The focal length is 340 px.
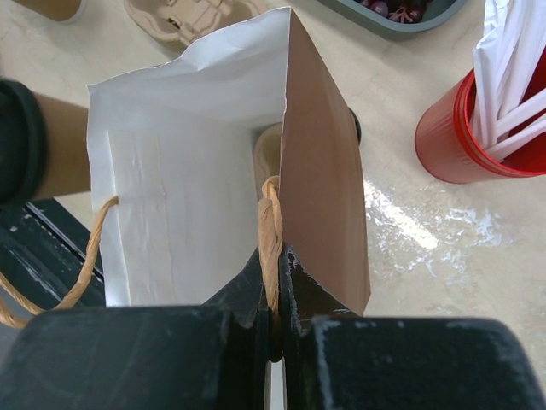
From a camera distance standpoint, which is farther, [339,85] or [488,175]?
[339,85]

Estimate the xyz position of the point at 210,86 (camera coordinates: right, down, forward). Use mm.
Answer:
(-43, -77, 207)

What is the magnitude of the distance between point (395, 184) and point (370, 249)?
0.086m

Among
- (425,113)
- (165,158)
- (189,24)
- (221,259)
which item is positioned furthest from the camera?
(425,113)

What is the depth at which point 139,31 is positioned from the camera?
459 mm

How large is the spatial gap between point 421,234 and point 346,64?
0.757ft

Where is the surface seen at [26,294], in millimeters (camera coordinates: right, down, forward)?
(-371, 123, 487)

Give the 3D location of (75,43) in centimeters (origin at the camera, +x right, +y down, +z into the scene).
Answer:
(-29.2, -23.9, 47.4)

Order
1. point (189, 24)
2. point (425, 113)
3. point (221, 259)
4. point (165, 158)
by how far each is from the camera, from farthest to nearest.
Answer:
point (425, 113)
point (189, 24)
point (221, 259)
point (165, 158)

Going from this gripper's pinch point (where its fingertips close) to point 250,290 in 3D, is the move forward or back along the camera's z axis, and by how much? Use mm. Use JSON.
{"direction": "back", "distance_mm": 58}

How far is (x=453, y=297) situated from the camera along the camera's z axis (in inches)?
15.98

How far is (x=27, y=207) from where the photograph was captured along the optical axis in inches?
19.43

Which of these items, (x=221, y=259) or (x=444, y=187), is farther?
(x=444, y=187)

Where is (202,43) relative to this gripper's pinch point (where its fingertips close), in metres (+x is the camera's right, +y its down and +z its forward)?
(-0.037, -0.100, 0.016)

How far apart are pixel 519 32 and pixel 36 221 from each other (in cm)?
59.9

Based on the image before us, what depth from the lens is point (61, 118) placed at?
0.757ft

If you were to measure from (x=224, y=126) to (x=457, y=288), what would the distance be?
332 millimetres

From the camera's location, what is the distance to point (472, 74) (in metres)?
0.262

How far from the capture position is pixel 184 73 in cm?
18.5

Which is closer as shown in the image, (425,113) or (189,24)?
(189,24)

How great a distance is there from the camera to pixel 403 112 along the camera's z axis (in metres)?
0.410

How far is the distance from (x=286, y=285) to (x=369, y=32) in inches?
16.34

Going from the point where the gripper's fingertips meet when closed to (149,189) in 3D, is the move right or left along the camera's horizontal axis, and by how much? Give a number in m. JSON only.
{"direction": "left", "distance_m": 0.078}

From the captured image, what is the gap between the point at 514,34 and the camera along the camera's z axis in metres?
0.231

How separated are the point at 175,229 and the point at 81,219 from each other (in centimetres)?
33.5

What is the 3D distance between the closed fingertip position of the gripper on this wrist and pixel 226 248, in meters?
0.143

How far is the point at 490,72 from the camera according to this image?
0.234 metres
